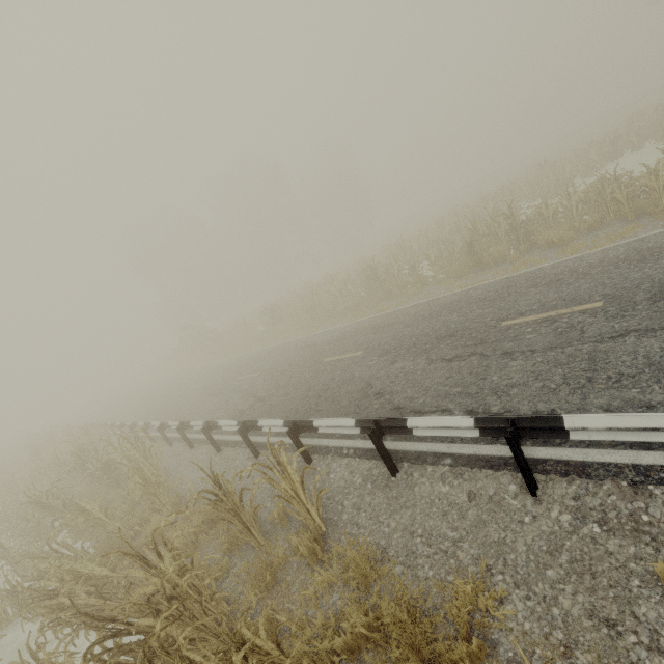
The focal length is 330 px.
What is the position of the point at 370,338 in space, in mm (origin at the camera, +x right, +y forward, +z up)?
(1287, 10984, -223)

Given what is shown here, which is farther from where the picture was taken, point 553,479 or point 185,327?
point 185,327

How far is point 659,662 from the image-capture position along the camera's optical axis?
235cm

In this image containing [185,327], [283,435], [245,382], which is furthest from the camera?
[185,327]

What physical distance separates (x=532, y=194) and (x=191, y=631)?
24.7m

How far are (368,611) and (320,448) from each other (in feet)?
11.0

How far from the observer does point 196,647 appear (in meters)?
4.00

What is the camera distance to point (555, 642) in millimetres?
2693

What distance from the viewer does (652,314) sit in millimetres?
5180

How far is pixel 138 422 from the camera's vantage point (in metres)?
14.5

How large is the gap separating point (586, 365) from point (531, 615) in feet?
11.5

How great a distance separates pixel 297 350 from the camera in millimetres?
14719

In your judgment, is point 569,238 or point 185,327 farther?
point 185,327

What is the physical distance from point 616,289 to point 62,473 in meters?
17.0

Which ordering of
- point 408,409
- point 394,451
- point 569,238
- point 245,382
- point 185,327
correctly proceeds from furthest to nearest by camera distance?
point 185,327
point 245,382
point 569,238
point 408,409
point 394,451

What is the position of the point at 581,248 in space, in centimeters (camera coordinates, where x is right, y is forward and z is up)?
(708, 941, 237)

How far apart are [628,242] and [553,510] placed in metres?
7.82

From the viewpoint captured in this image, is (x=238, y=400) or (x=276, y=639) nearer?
(x=276, y=639)

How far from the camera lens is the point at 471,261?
13094mm

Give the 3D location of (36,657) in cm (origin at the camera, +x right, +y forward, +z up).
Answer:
(-433, 488, -478)
